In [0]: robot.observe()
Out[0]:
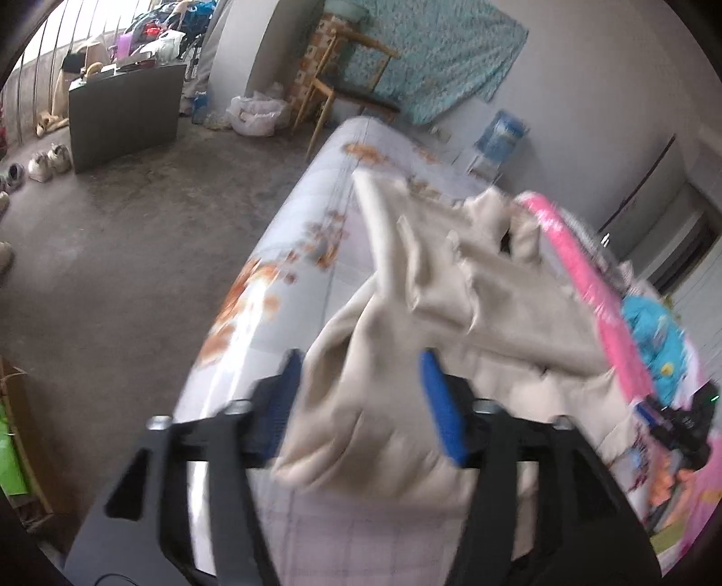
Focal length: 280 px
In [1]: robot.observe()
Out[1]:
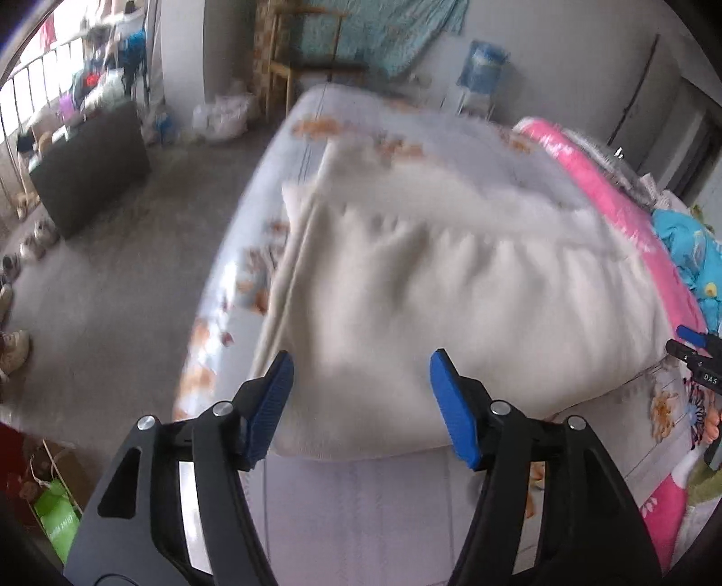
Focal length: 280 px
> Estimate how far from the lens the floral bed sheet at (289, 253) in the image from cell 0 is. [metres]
0.216 m.
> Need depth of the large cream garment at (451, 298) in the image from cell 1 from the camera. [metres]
0.174 m.
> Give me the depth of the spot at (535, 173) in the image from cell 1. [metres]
0.434 m.
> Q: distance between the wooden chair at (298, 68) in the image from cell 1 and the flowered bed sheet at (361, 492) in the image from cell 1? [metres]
1.348 m.
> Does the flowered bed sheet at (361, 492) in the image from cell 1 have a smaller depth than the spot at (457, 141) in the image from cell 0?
Yes.
